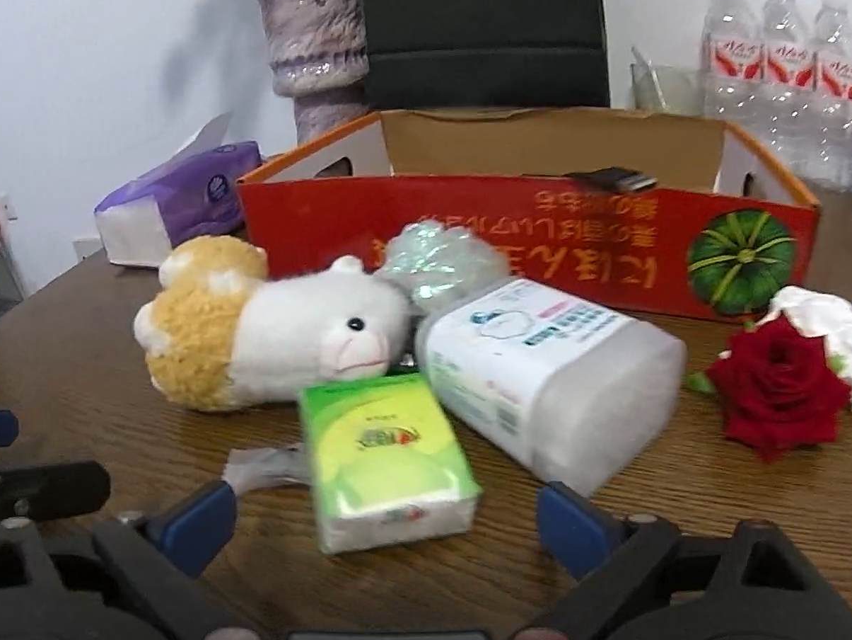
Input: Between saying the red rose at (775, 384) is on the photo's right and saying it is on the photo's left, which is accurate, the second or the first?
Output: The first
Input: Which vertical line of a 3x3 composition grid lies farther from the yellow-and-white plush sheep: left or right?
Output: Right
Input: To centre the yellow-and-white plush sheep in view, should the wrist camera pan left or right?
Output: Left
